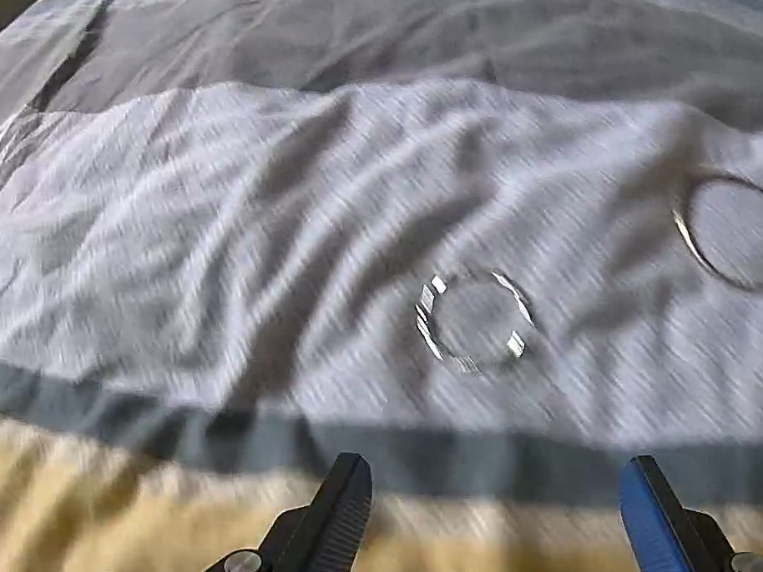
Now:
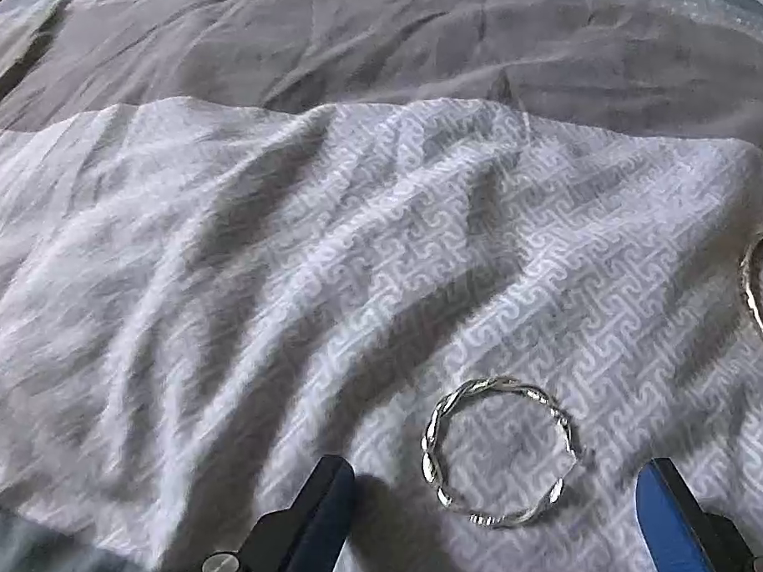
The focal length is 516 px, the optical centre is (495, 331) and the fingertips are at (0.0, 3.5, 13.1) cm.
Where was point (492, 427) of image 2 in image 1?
[471, 303]
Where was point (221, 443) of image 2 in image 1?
[276, 315]
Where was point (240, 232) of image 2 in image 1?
[286, 177]
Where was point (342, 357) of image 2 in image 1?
[365, 255]
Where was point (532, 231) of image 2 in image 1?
[504, 172]
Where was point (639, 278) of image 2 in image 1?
[584, 203]
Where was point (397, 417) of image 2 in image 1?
[403, 294]
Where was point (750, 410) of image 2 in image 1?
[672, 298]
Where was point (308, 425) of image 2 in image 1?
[339, 300]
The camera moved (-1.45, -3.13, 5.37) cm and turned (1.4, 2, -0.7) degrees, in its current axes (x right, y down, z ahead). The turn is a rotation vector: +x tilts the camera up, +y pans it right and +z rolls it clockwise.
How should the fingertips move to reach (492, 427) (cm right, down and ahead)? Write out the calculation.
In image 1: (471, 303)
Lens distortion: small
Corrected for the turn = (471, 303) rotated by (-1.4, -2, 0.7) degrees = (453, 315)
Shift in y = 315 - 427 = -112 px
Pixels from centre = 315 - 331 = -16 px
Depth = (focal length · move down - pixels from centre · move ahead) / shift = (516 · (-3.13) - (-16) · 5.37) / (-112) = (-1615.08 - (-85.92)) / (-112) = -1529.16 / (-112) = 13.7 cm
Right of the camera = (x - centre x) · depth / focal length = (492 - 495) · 13.7 / 516 = -0.1 cm
Down from the camera = (y - centre y) · depth / focal length = (427 - 331) · 13.7 / 516 = 2.5 cm
From the fingertips = (right, down, depth) - fingertips = (-0.1, 2.5, 13.7) - (0.0, 3.5, 13.1) = (-0.1, -1.0, 0.6) cm
Between the fingers? maybe
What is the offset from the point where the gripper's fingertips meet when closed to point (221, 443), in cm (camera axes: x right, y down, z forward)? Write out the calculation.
In image 1: (276, 315)
Lens distortion: too large to triangulate
Depth by eye ≈ 11.7 cm
Right of the camera ≈ -7.0 cm
Down from the camera ≈ 2.9 cm
From the fingertips = (right, down, depth) - fingertips = (-7.0, 2.9, 11.7) - (0.0, 3.5, 13.1) = (-7.0, -0.6, -1.4) cm
Between the fingers? no
